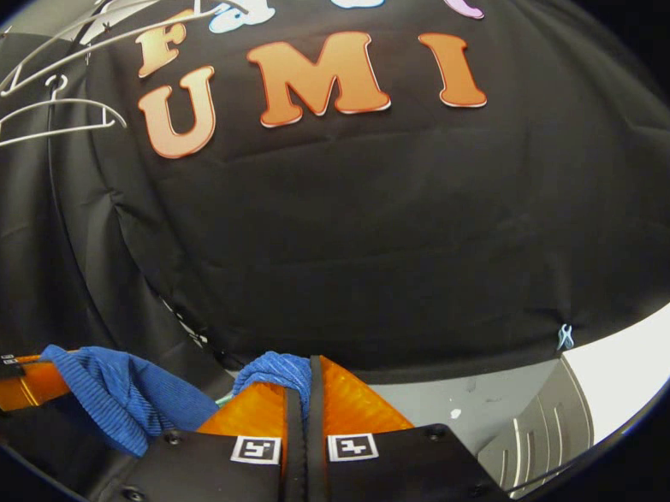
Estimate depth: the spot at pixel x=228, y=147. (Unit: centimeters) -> 71.8
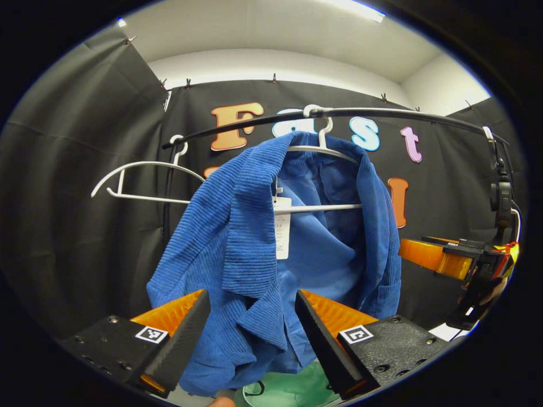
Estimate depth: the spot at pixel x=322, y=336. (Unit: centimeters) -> 7.0
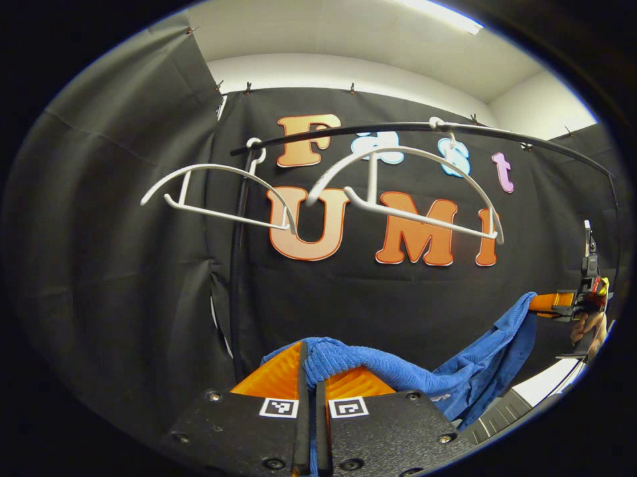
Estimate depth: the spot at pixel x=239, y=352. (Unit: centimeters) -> 34.2
